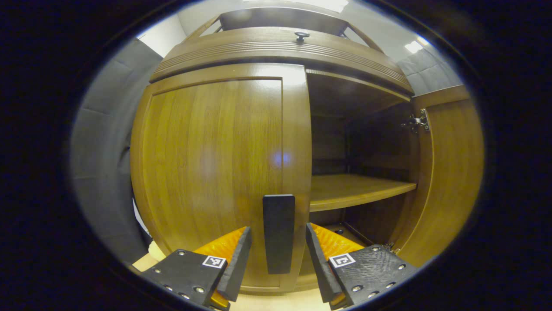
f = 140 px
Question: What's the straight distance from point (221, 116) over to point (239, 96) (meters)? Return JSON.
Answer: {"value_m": 0.03}

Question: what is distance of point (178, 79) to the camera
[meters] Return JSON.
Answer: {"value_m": 0.14}

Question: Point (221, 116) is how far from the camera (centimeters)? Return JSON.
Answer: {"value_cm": 15}

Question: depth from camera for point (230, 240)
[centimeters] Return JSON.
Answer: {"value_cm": 10}

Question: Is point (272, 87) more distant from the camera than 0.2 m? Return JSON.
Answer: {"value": false}

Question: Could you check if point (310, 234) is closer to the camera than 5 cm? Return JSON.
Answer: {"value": false}

